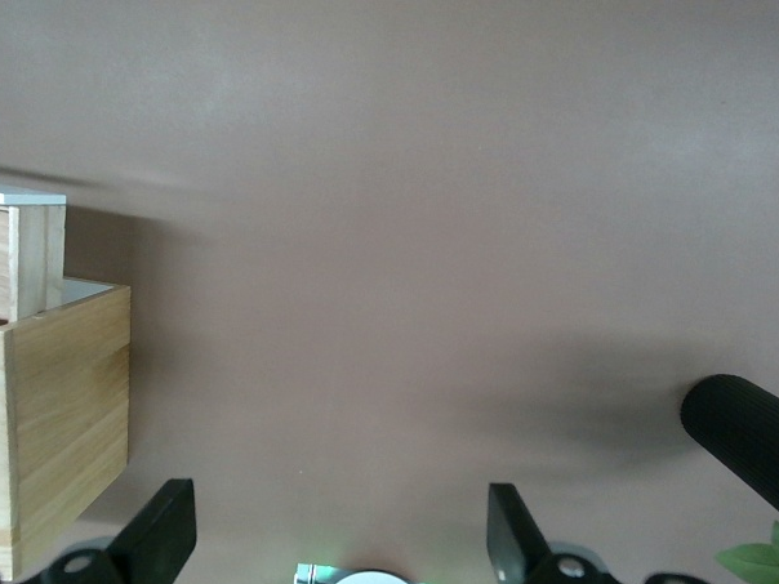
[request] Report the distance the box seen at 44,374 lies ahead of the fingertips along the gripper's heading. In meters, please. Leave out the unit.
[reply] 0.315
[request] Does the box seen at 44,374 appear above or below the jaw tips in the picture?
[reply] above
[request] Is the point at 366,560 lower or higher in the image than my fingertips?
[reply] lower
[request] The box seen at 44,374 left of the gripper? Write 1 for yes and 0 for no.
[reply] 1
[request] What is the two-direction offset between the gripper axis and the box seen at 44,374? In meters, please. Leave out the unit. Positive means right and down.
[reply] -0.309, 0.038
